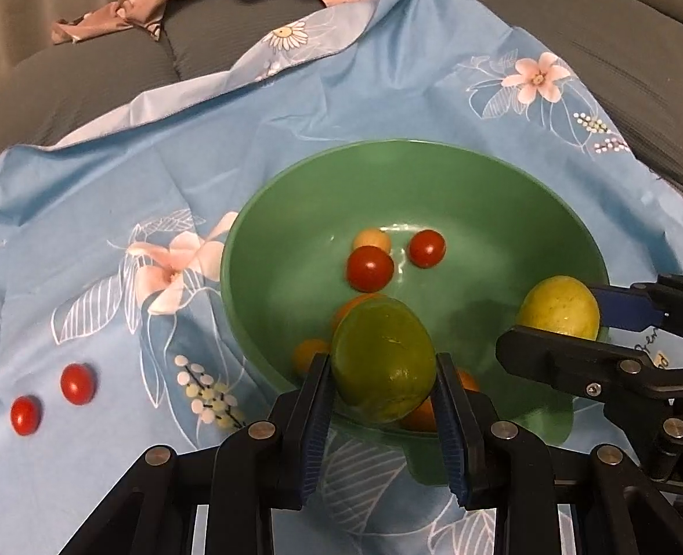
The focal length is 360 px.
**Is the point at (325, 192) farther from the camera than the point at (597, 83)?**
nope

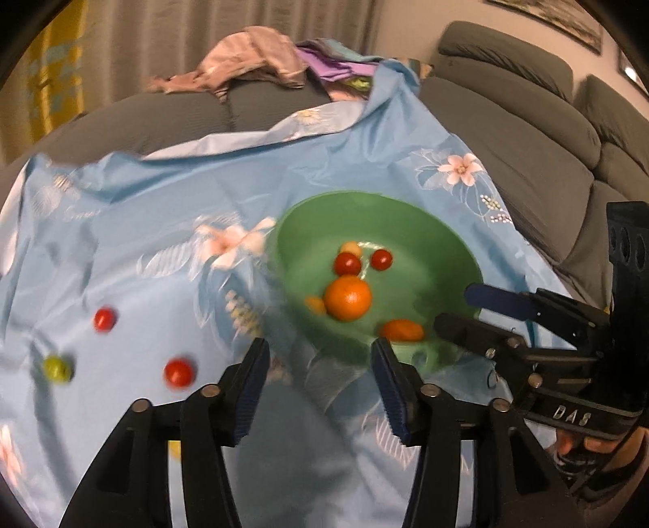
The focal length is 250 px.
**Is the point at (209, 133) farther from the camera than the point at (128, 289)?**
yep

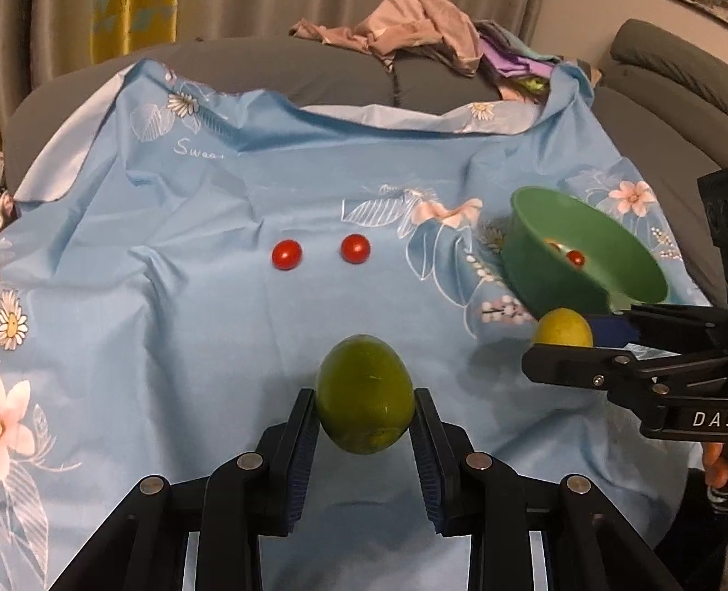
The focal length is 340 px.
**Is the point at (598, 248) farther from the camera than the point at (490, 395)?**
yep

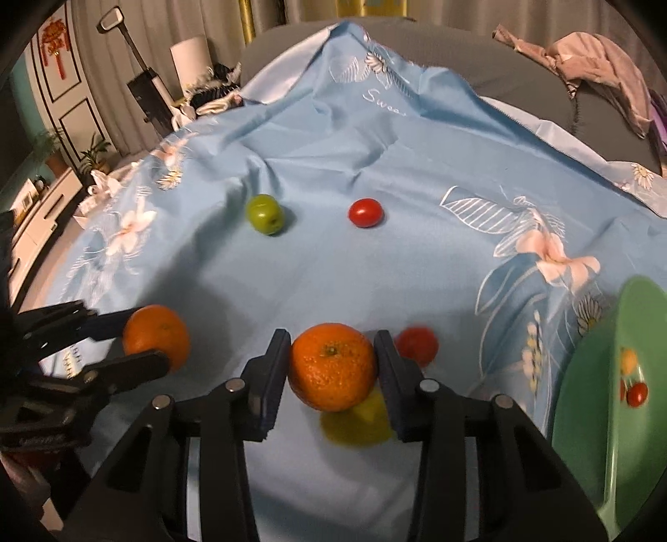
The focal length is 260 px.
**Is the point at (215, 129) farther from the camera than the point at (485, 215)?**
yep

